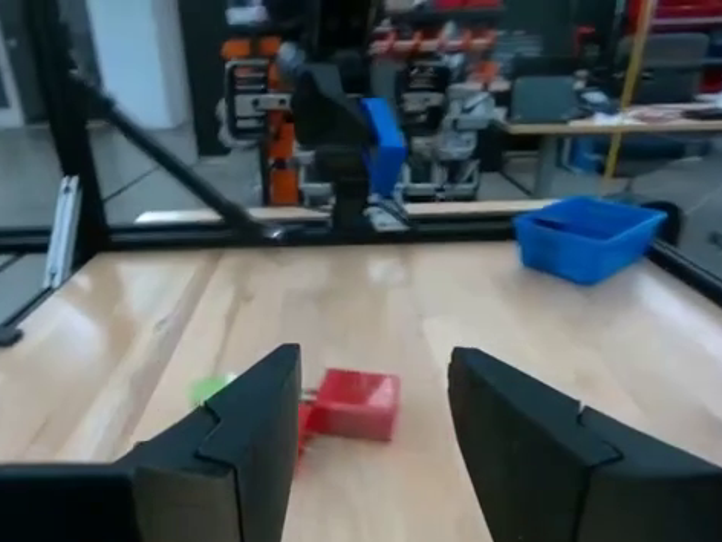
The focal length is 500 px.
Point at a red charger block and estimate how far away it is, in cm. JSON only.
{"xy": [358, 397], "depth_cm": 34.4}
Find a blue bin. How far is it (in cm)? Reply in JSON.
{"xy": [562, 239], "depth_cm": 54.5}
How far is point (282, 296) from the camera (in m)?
0.554
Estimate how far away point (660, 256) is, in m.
0.587
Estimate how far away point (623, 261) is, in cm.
56.7
